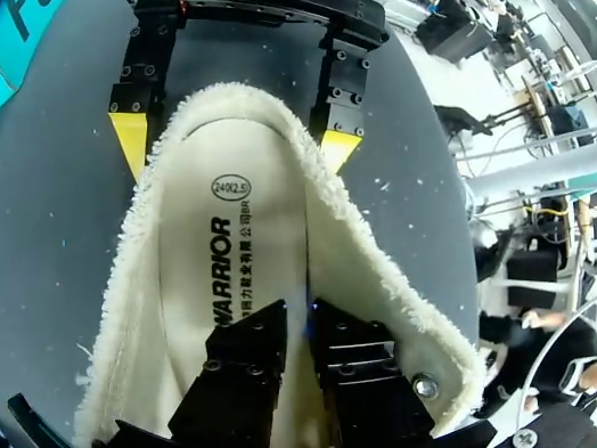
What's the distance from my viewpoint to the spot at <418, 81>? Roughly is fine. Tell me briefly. 0.20 m, roughly.
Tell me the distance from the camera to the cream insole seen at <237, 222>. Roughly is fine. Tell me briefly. 0.10 m or so.
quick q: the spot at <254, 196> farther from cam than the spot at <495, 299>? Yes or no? No
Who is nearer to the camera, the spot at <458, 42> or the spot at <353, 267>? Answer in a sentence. It looks like the spot at <353, 267> is nearer.
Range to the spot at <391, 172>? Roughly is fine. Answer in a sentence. The camera is 0.17 m from the spot at <391, 172>.
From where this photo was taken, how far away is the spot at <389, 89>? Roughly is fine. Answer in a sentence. Its depth is about 0.18 m.
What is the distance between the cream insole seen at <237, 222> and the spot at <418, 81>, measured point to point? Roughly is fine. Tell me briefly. About 0.24 m apart.
